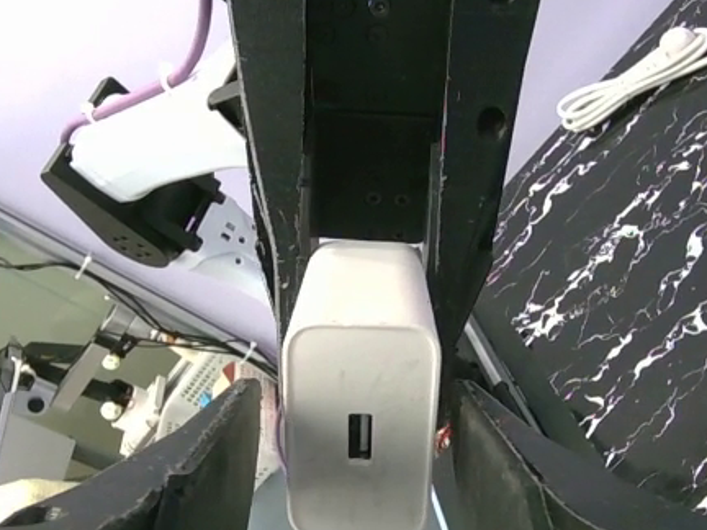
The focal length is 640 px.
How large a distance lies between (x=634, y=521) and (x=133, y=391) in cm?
155.6

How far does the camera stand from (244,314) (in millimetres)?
964

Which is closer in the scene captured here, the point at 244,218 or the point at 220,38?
the point at 244,218

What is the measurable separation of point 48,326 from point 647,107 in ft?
7.633

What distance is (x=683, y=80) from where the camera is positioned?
682mm

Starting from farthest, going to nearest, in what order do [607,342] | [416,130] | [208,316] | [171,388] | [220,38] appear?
[171,388] > [208,316] > [220,38] > [607,342] > [416,130]

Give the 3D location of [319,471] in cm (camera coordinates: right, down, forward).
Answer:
(-0.7, 4.4, 13.3)

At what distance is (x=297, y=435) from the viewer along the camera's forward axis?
5.13 inches

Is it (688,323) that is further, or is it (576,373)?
(576,373)

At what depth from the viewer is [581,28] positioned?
0.838 meters

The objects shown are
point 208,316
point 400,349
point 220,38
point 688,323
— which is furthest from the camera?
point 208,316

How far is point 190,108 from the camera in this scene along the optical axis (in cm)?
37.4

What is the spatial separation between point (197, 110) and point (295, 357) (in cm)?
27.9

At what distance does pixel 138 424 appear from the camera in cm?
141.8

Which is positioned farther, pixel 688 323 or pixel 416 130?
pixel 688 323

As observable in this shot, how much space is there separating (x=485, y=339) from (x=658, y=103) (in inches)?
12.41

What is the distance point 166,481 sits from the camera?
0.272ft

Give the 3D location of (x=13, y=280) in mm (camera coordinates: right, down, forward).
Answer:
(-1245, 58, 2350)

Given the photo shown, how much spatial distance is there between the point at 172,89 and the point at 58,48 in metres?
0.462

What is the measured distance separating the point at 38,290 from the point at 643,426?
2.340 meters

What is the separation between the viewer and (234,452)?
111 mm

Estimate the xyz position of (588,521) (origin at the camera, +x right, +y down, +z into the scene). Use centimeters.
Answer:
(2.4, 2.6, 6.2)

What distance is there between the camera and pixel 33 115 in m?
0.800
